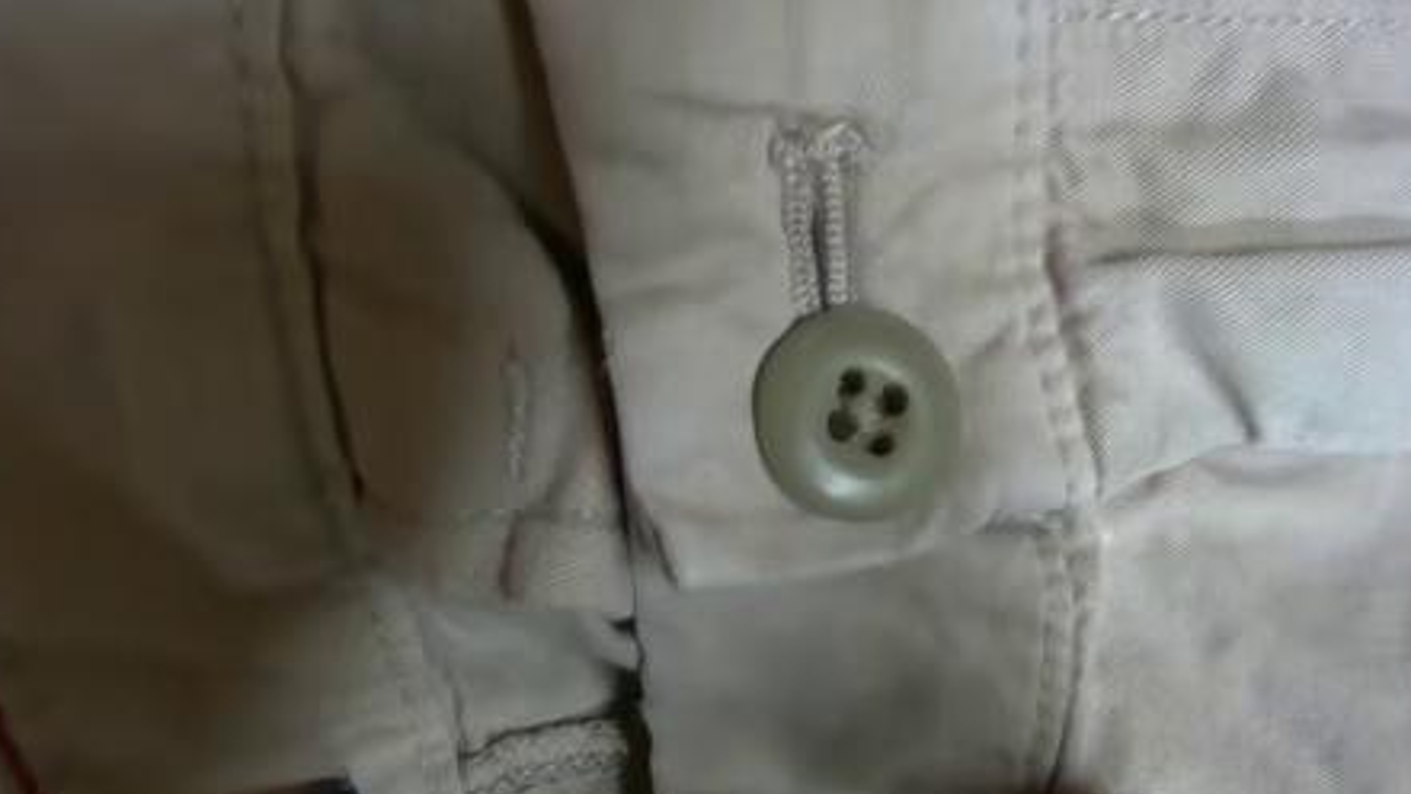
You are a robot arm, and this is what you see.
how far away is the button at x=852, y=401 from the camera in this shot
Around 85 mm

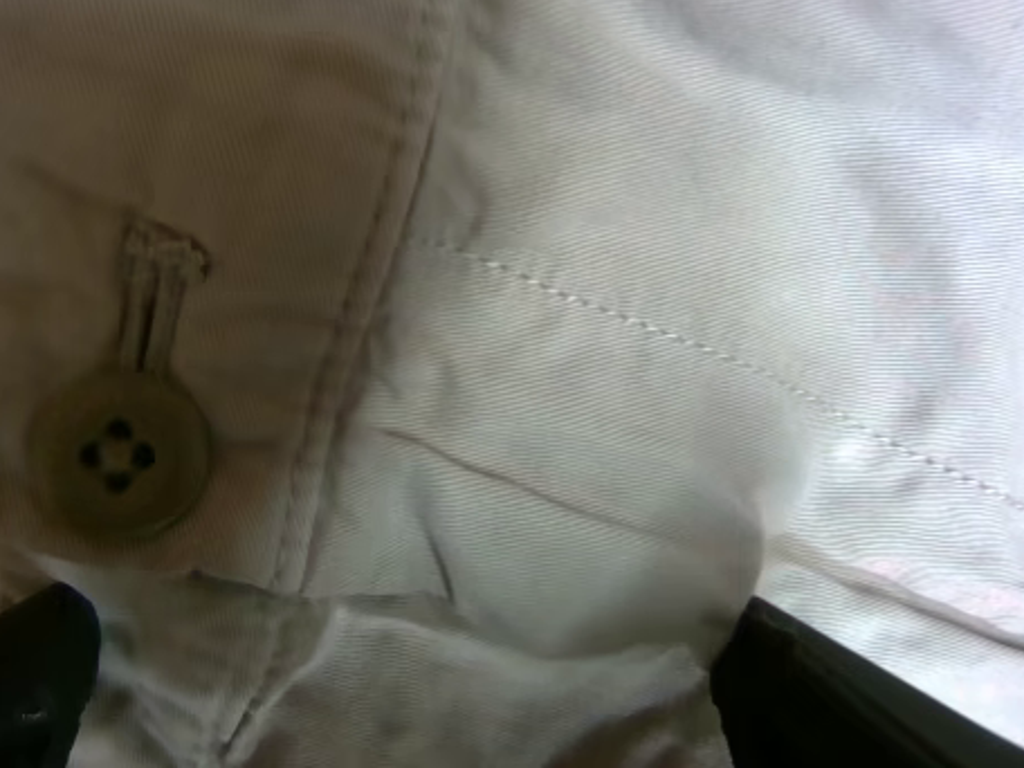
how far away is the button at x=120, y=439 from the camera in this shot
Around 93 mm

